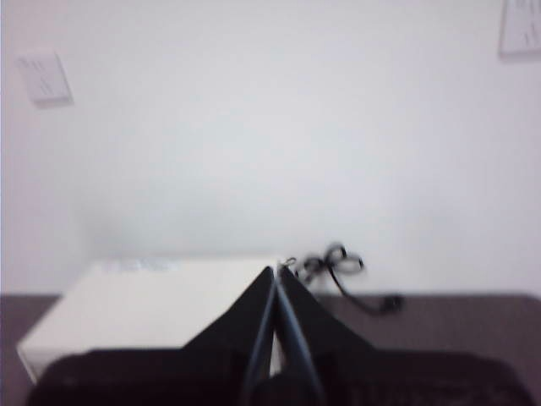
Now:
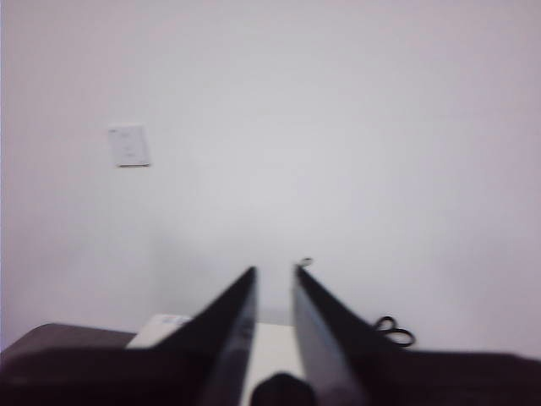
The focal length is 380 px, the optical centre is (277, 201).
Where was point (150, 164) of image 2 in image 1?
[68, 98]
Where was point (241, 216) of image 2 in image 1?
[180, 152]
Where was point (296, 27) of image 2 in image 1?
out of view
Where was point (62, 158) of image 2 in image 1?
out of view
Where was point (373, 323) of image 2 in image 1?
[323, 252]
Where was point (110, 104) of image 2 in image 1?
[17, 30]
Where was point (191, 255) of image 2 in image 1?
[129, 199]
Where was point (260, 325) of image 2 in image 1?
[207, 259]
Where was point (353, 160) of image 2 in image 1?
[296, 82]
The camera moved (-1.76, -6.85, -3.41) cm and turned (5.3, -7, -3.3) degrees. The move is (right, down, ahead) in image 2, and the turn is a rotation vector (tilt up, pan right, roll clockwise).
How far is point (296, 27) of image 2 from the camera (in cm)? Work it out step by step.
Same point in image 1: out of view, so can't triangulate
Depth by eye: about 69.5 cm
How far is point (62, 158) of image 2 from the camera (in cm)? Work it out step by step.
Same point in image 1: out of view, so can't triangulate
Depth by eye: about 92.1 cm
